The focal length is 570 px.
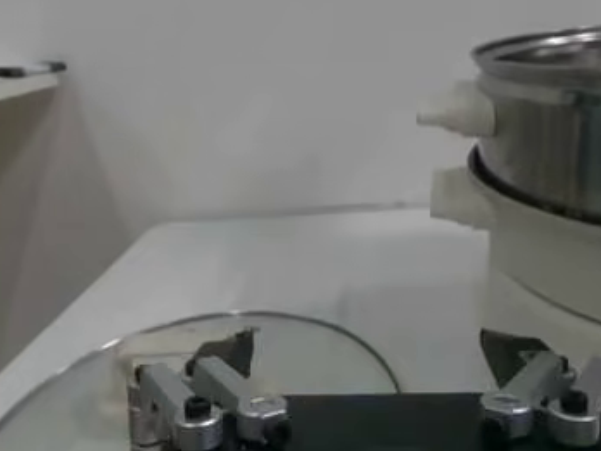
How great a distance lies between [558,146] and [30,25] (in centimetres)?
69.9

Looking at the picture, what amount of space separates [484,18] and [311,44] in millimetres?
206

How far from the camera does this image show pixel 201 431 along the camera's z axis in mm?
159

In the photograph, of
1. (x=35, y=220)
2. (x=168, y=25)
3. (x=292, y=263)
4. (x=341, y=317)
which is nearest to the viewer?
(x=341, y=317)

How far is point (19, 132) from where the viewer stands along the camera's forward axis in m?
0.800

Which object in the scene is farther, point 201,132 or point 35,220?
point 35,220

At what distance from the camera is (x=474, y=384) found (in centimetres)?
40.4

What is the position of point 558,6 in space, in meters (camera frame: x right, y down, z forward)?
(0.294, -0.249, 0.624)

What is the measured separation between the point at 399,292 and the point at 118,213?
459 millimetres

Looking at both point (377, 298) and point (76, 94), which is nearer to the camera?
point (377, 298)

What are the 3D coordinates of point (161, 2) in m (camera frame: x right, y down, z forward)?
(-0.170, -0.274, 0.703)

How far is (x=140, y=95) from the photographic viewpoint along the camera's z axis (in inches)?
29.62

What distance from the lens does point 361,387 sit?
409 mm

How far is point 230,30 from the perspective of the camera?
70.0 cm

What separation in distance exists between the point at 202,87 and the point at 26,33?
0.788 ft

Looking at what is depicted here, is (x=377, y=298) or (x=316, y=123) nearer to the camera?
(x=377, y=298)

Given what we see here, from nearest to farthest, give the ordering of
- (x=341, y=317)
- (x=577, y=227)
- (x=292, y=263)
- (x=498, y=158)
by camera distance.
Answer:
(x=577, y=227), (x=498, y=158), (x=341, y=317), (x=292, y=263)

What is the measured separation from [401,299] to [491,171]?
20.4 cm

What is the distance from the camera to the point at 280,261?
2.078 feet

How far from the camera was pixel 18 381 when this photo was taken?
48.3cm

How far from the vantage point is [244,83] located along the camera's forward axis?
2.370 feet

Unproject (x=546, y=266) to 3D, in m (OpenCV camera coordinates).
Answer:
(0.137, 0.023, 0.310)
